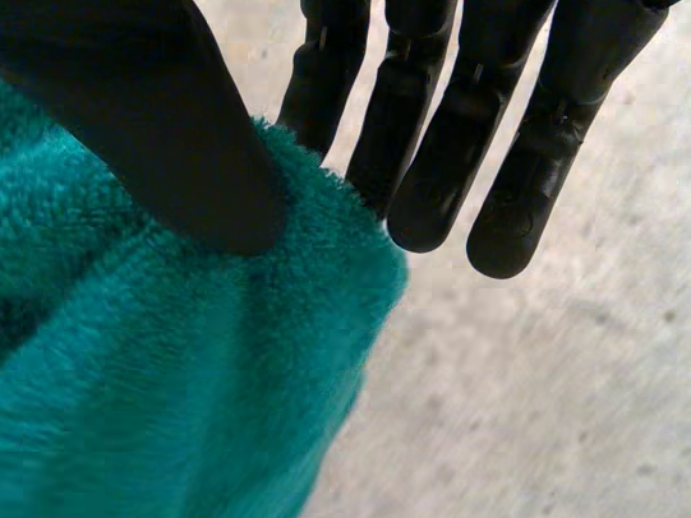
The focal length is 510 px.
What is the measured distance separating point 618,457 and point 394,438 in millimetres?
209

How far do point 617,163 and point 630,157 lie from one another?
0.63 inches

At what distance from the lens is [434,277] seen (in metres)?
0.566

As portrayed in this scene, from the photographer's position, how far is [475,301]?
0.544 metres

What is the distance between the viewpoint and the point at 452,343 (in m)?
0.533

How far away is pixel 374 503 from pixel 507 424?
0.152 meters

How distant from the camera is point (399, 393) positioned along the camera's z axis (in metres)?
0.527

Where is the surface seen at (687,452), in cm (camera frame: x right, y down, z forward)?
(30.7, 17.4, 44.5)

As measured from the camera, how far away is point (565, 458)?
1.530 feet

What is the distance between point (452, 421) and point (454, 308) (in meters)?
0.119

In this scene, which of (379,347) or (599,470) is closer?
(599,470)

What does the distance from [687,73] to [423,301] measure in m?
0.413

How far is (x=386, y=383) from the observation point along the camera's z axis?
1.752 ft

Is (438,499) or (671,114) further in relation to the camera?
(671,114)

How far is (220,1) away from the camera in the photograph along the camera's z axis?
0.845 metres

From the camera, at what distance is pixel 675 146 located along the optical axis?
1.825ft

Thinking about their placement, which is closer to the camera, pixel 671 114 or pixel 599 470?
pixel 599 470

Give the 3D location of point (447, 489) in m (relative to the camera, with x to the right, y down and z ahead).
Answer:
(0.099, 0.222, 0.481)

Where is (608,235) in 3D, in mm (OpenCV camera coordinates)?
(282, -25, 537)

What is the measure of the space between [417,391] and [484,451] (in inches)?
3.42

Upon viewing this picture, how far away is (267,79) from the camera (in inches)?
29.44
